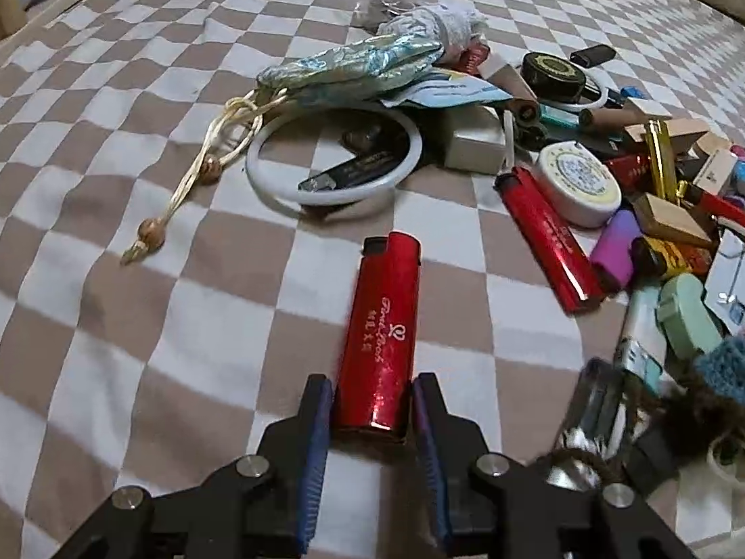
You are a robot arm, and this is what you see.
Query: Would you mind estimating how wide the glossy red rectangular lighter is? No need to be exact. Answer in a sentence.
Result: In reality, the glossy red rectangular lighter is 0.02 m wide.
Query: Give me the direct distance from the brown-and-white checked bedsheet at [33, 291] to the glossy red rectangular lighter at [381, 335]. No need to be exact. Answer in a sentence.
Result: The distance from the brown-and-white checked bedsheet to the glossy red rectangular lighter is 0.15 m.
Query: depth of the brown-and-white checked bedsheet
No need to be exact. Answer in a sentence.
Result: Looking through the camera, the brown-and-white checked bedsheet is about 0.13 m away.
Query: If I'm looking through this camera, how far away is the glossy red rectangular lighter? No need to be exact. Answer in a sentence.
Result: The glossy red rectangular lighter is at a depth of 0.13 m.
